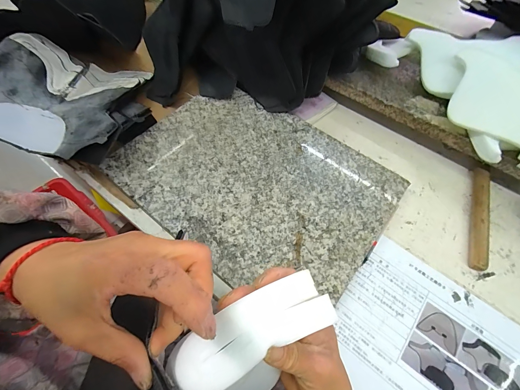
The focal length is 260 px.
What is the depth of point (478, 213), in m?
0.392
